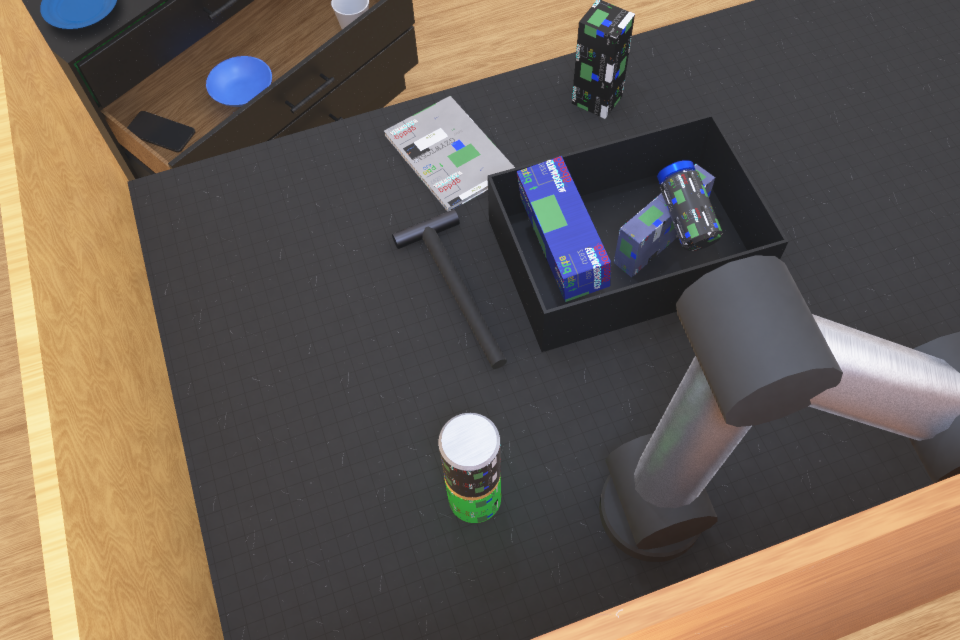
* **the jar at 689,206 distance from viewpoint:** 1.33 m
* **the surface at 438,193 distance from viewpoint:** 1.52 m
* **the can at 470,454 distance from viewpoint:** 1.07 m
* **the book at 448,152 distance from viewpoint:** 1.56 m
